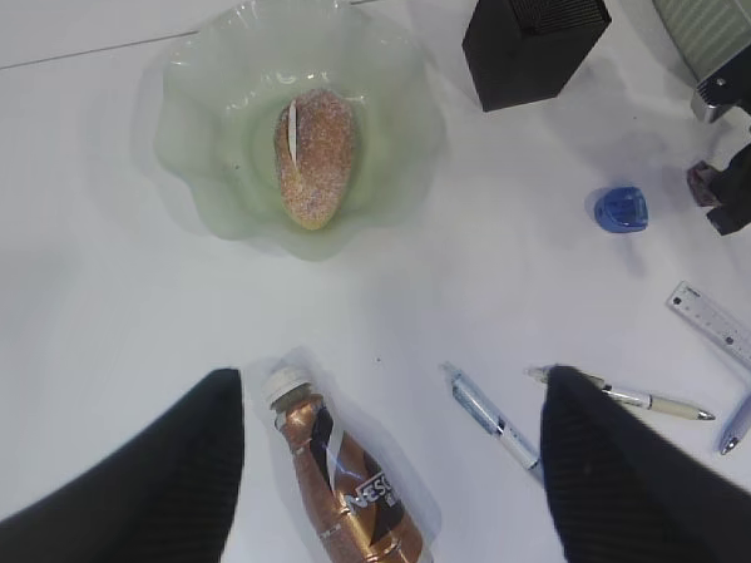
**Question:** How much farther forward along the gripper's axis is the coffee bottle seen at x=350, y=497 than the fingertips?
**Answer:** 0.21 m.

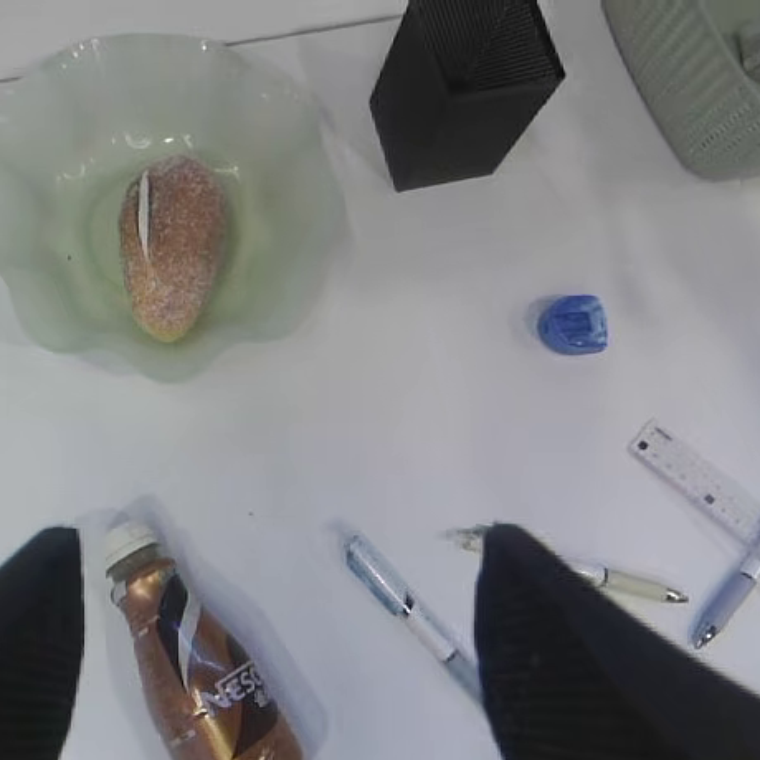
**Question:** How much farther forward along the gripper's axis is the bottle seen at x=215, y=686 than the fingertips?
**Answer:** 0.21 m.

